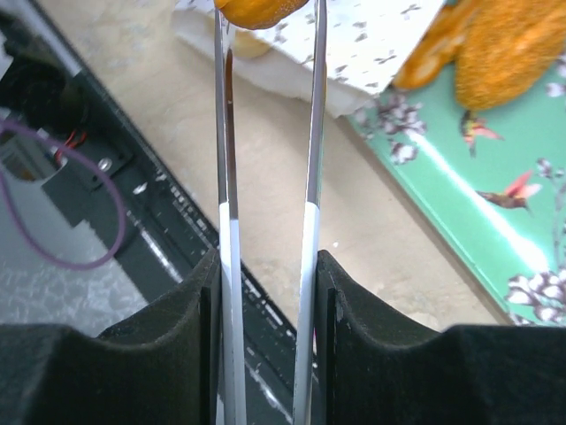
Measured from the camera, pixel (x=431, y=275) is 438 millimeters away.
Measured from the camera, pixel (x=340, y=370) is 85 millimeters away.
Depth-wise, of pixel (x=322, y=312) and pixel (x=160, y=72), the nearer is pixel (x=322, y=312).
Going straight from pixel (x=343, y=298) to pixel (x=322, y=312) covers 22 millimeters.
From the look of it, pixel (x=343, y=298) is 95 millimeters from the camera.
Of the pair pixel (x=516, y=53) and pixel (x=34, y=310), the one farther out is pixel (x=34, y=310).
The Euclidean distance from pixel (x=34, y=310) to pixel (x=340, y=370) measures 485 millimeters.
